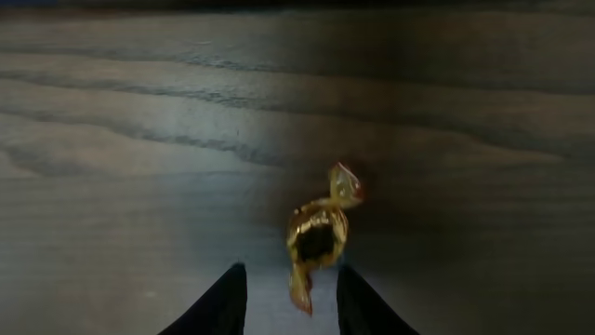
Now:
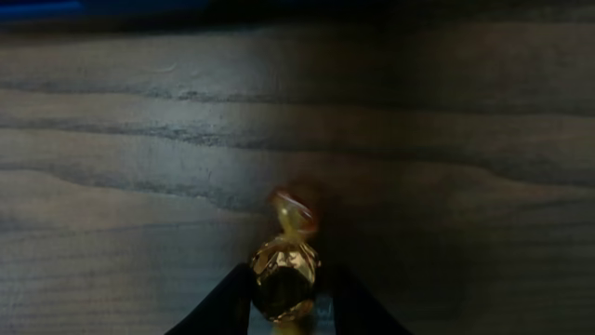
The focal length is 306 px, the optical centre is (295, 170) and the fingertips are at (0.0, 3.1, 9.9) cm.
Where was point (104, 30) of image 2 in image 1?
[157, 7]
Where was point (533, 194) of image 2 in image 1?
[507, 157]
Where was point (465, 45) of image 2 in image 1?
[452, 29]
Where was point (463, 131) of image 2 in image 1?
[450, 102]
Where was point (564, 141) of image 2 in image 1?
[535, 113]
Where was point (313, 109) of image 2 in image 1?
[328, 80]
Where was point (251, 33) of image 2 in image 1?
[278, 13]
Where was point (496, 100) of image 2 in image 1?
[478, 77]
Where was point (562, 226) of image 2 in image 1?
[530, 186]
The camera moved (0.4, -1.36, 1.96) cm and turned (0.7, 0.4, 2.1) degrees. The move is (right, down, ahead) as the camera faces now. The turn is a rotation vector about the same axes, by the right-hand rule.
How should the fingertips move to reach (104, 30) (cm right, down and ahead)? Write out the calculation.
Same point in image 1: (157, 7)
Lens distortion: small
With the camera's turn undone = (157, 7) rotated by (-0.7, -0.4, -2.1) degrees = (149, 16)
Shift in x = 149 - 104 = 45 px
Pixels from centre = 149 - 295 = -146 px
Depth = (focal length · move right - pixels from centre · move ahead) / shift = (306 · 0.4 - (-146) · 1.96) / 45 = (122.4 - (-286.16)) / 45 = 408.56 / 45 = 9.1 cm
Right of the camera = (x - centre x) · depth / focal length = (104 - 295) · 9.1 / 306 = -5.7 cm
Down from the camera = (y - centre y) · depth / focal length = (30 - 170) · 9.1 / 306 = -4.2 cm
Offset = (right, down, depth) - fingertips = (-5.7, -4.2, 9.1) - (0.0, 3.1, 9.9) = (-5.7, -7.3, -0.8) cm
Would closing now pinch that exact spot? no
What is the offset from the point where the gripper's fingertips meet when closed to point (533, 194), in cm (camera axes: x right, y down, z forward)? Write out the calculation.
Same point in image 1: (507, 157)
Lens distortion: small
With the camera's turn undone = (507, 157) rotated by (-0.7, -0.4, -2.1) degrees = (503, 153)
Shift in y = 153 - 194 = -41 px
Pixels from centre = 153 - 170 = -17 px
Depth = (focal length · move down - pixels from centre · move ahead) / shift = (306 · (-1.36) - (-17) · 1.96) / (-41) = (-416.16 - (-33.32)) / (-41) = -382.84 / (-41) = 9.3 cm
Right of the camera = (x - centre x) · depth / focal length = (533 - 295) · 9.3 / 306 = 7.2 cm
Down from the camera = (y - centre y) · depth / focal length = (194 - 170) · 9.3 / 306 = 0.7 cm
Offset = (right, down, depth) - fingertips = (7.2, 0.7, 9.3) - (0.0, 3.1, 9.9) = (7.2, -2.4, -0.6) cm
Would closing now pinch that exact spot? no
